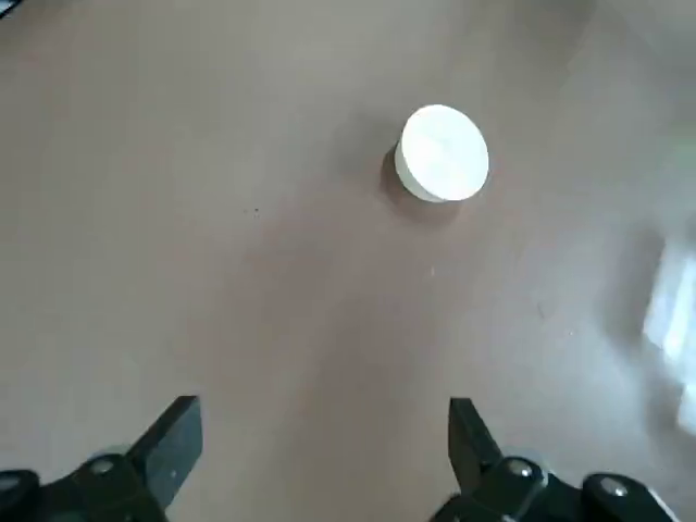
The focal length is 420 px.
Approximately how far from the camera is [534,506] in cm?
8.5

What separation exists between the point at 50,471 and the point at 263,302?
23.3cm

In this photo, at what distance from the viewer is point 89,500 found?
3.32 inches

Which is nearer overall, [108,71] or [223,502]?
[223,502]

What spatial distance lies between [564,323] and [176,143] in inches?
21.15

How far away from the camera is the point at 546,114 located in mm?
627

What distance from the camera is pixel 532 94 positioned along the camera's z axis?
623 mm

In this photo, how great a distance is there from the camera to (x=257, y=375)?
0.43m

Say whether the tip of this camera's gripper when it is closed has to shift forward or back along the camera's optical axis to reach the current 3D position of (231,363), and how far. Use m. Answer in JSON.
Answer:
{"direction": "forward", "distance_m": 0.268}

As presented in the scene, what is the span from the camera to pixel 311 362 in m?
0.45

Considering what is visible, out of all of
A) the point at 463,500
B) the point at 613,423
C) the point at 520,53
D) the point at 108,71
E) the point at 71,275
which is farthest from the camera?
the point at 520,53

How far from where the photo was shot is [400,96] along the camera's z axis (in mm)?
544

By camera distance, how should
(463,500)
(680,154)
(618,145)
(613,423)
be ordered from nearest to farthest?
1. (463,500)
2. (613,423)
3. (618,145)
4. (680,154)

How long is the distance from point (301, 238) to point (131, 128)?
0.21m

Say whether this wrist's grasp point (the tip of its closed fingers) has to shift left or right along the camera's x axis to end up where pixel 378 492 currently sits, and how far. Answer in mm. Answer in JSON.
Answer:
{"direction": "right", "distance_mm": 40}

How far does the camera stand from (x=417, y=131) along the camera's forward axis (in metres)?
0.49

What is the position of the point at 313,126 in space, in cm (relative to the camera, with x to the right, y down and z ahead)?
(-4.2, -16.5, 49.5)

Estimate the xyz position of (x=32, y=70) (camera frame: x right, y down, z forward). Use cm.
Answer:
(-30.7, -19.0, 40.4)

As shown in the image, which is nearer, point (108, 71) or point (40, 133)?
point (40, 133)

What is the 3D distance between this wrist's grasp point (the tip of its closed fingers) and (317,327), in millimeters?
305

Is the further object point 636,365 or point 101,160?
point 636,365

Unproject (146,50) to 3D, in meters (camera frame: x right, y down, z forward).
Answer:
(-0.216, -0.230, 0.444)

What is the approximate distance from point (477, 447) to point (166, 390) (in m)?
0.37

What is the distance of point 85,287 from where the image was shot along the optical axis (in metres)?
0.39

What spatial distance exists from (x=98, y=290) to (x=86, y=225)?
0.210ft

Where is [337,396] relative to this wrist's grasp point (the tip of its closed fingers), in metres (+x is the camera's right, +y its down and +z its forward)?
(-0.005, 0.089, 0.299)

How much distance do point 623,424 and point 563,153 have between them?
397 millimetres
